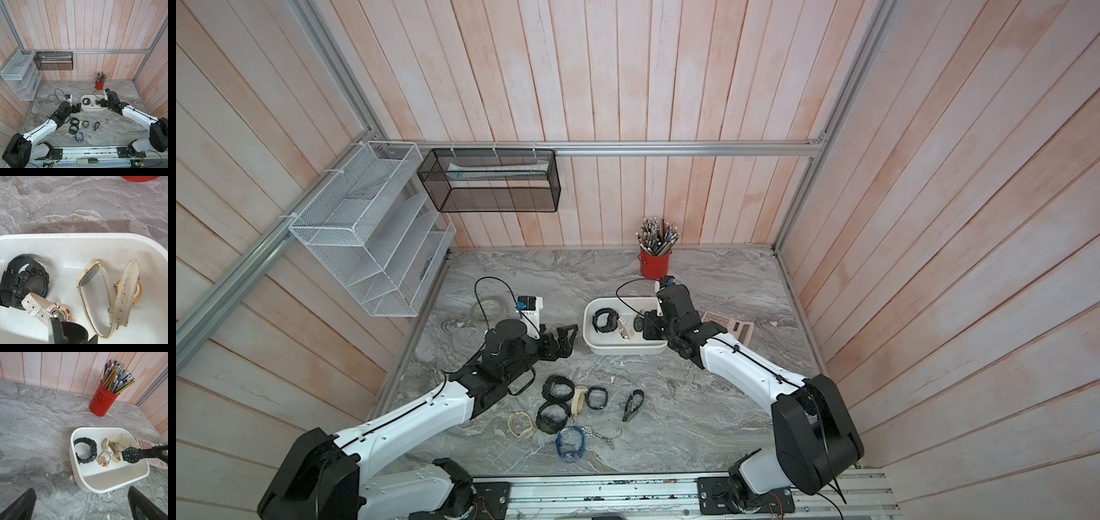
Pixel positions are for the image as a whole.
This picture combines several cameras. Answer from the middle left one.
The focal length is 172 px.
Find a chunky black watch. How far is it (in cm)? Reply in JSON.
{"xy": [24, 281], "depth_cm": 21.7}
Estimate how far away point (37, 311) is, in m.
0.183
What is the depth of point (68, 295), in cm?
24.5
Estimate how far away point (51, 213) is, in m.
0.306
